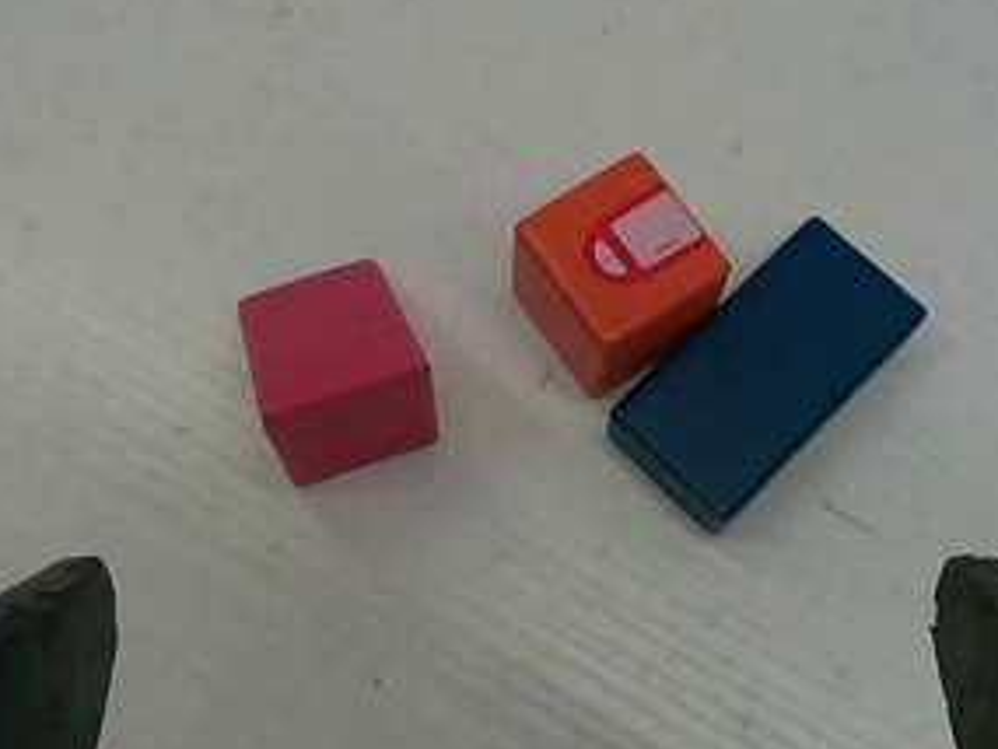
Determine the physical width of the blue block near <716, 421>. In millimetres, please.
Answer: Around 28mm
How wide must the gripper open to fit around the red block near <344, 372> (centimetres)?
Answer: Around 2.8cm
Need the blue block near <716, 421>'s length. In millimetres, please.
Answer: Around 60mm
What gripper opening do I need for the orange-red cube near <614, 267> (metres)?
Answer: Around 0.035m
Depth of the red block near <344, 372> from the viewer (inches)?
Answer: Around 9.2in
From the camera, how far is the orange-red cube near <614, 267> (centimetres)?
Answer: Around 24.7cm
